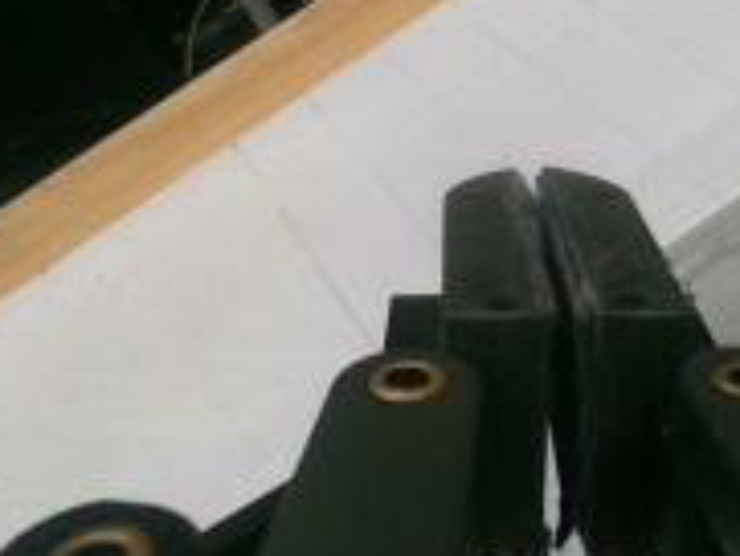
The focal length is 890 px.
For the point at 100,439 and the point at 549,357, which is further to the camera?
the point at 100,439

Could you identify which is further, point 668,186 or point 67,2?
point 67,2

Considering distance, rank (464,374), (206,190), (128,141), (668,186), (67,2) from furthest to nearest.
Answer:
(67,2) → (128,141) → (206,190) → (668,186) → (464,374)

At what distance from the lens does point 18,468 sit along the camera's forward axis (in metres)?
0.261

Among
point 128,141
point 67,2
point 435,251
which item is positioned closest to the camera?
point 435,251

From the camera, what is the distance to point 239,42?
169.2 cm

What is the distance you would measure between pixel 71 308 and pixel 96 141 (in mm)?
1535

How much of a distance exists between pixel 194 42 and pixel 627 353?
1.655 meters

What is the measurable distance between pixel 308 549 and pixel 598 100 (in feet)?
0.713

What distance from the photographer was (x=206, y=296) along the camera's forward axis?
27.5 centimetres

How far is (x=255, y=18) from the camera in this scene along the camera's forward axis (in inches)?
62.65

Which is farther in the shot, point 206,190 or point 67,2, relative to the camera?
point 67,2

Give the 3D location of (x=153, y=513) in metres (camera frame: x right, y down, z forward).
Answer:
(-0.016, 0.018, 0.069)

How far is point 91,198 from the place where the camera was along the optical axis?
1.256 feet

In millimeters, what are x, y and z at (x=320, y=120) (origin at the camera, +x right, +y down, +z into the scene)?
(-16, -54, 310)

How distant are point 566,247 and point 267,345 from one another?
15.9 cm

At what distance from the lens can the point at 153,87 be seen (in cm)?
164.1

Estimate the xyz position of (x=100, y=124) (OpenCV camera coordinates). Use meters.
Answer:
(-0.490, -0.282, 1.718)

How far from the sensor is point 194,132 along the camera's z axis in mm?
382

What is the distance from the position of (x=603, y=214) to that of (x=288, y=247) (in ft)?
0.577

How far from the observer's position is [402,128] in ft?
0.939

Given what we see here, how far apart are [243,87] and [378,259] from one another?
0.165 meters

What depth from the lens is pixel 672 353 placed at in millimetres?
83
